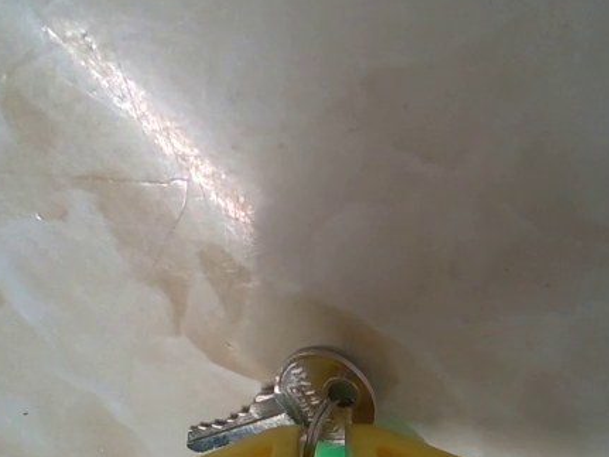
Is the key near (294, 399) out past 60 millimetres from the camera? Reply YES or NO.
YES.

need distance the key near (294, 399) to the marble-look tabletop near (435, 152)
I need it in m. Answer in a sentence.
Going straight from the key near (294, 399) to the marble-look tabletop near (435, 152) covers 0.050 metres.

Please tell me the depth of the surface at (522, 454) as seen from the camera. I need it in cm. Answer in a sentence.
The z-distance from the camera to the surface at (522, 454) is 9.4 centimetres.

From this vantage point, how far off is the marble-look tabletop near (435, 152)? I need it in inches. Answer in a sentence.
The marble-look tabletop near (435, 152) sits 2.8 inches from the camera.

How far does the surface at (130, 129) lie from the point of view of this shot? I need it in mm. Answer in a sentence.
The surface at (130, 129) lies at roughly 80 millimetres from the camera.

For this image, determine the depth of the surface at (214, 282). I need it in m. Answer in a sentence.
The surface at (214, 282) is at a depth of 0.090 metres.

